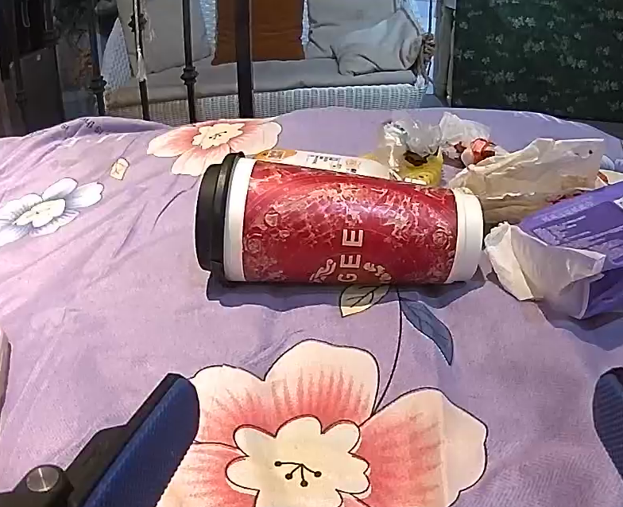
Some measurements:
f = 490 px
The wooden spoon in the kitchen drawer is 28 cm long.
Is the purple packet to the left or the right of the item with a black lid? Right
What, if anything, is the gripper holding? The gripper isn't holding anything.
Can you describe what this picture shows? A red cup with a black lid lies on its side on a purple floral cloth, with crumpled wrappers and a purple packet beside it and a cushioned seat in the background.
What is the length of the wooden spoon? The wooden spoon is 28 cm long.
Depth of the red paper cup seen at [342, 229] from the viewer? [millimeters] ~301 mm.
